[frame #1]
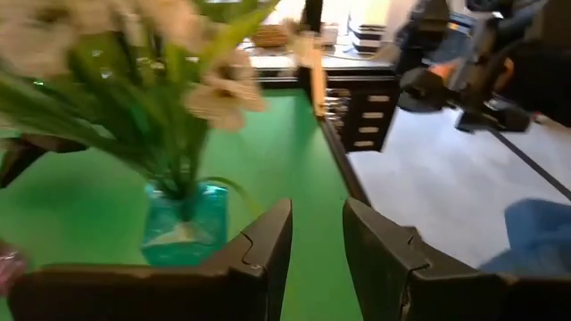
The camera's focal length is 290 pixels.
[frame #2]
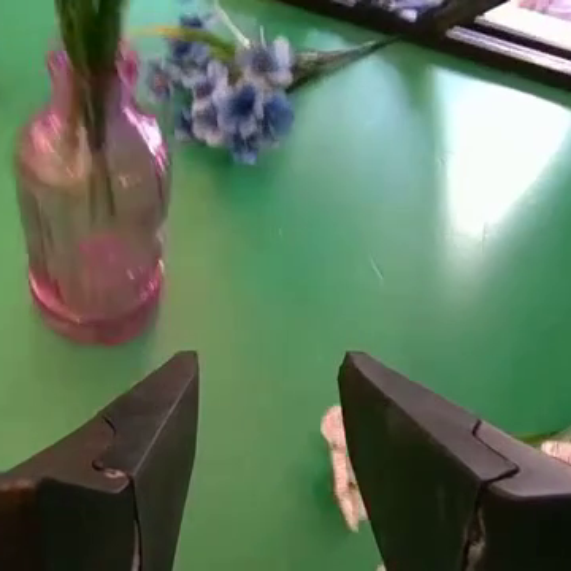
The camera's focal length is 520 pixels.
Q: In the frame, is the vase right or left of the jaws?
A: left
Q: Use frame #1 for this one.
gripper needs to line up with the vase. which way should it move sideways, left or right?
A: left
